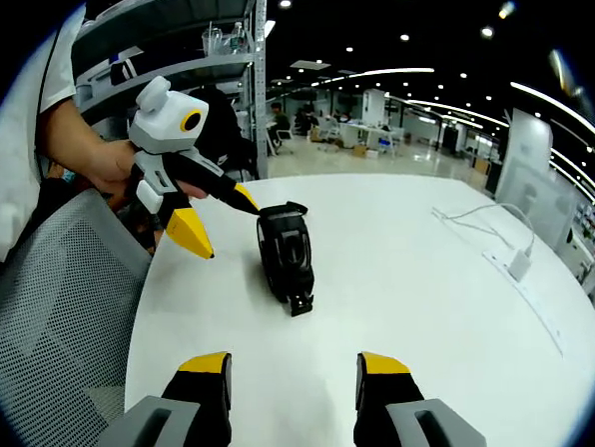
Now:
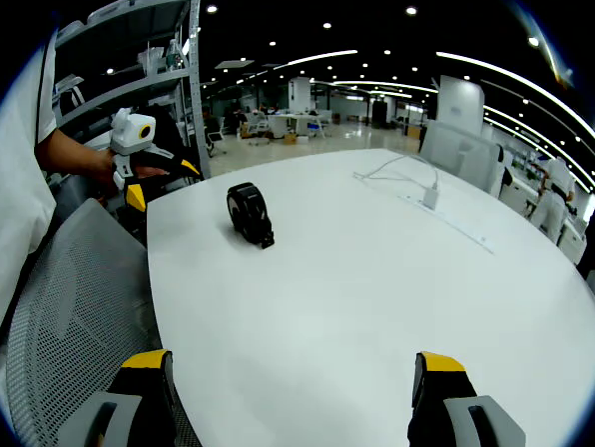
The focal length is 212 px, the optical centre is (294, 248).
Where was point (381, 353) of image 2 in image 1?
out of view
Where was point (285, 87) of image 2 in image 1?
[359, 97]
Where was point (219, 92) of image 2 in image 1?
[293, 91]
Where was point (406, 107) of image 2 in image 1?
[476, 138]
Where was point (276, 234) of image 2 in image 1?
[316, 296]
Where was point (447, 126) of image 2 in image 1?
[526, 167]
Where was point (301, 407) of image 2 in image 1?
out of view
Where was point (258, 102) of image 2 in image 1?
[331, 108]
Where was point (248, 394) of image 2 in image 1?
out of view
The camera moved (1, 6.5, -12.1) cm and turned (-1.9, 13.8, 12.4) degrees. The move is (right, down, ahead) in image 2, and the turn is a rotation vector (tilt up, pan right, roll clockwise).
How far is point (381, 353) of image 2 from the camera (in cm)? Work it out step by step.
Same point in image 1: out of view, so can't triangulate
Depth ≈ 18.3 cm
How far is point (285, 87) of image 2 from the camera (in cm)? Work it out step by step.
Same point in image 1: (359, 97)
Lens distortion: too large to triangulate
Depth ≈ 460.8 cm
